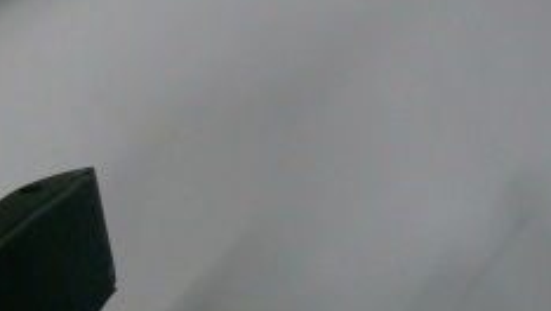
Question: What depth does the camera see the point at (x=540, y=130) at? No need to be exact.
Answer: 13 cm

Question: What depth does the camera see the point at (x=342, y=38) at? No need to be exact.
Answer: 15 cm

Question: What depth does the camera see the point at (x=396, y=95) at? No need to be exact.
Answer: 14 cm

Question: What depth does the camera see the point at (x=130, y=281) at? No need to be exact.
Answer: 12 cm

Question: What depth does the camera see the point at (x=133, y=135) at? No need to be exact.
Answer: 15 cm

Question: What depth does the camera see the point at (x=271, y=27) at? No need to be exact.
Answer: 16 cm

